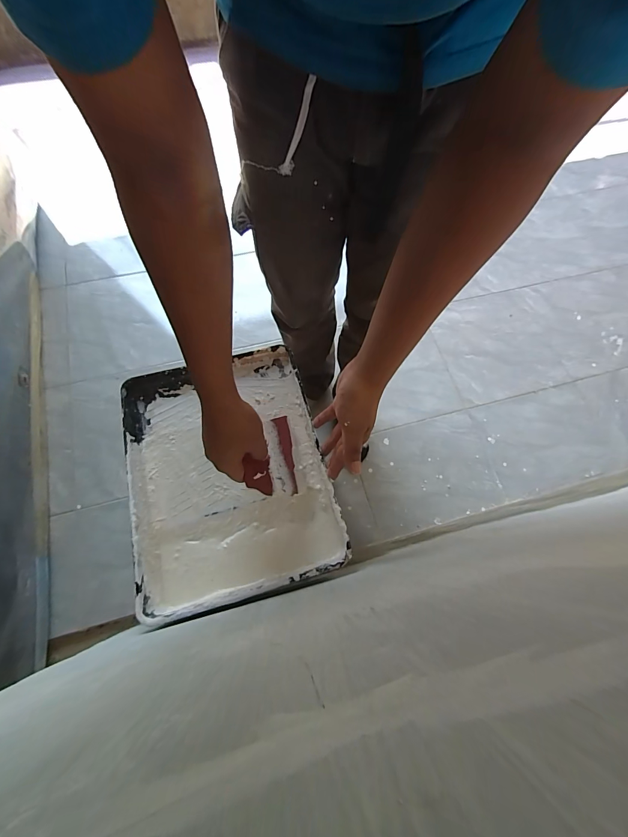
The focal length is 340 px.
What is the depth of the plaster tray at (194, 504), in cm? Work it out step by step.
Edge pixels: (183, 367), (241, 601)
Actual size: about 36.1 cm
Size in pixels = sqrt((241 - 183)^2 + (601 - 367)^2) = 241 px
Distance from the camera = focal length * actual size / size in pixels = 340 * 36.1 / 241 = 50.9 cm
